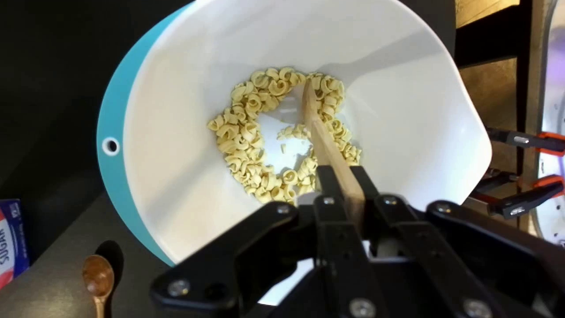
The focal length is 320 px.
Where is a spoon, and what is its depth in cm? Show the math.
Position in the image: (97, 270)
Edges: (87, 289), (114, 280)
Size in pixels = sqrt((114 - 87)^2 + (289 - 280)^2) = 28 px
Real size: about 3.8 cm
Distance = focal length * real size / size in pixels = 320 * 3.8 / 28 = 43.4 cm
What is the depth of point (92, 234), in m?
0.432
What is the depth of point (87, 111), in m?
0.408
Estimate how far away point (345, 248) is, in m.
0.093
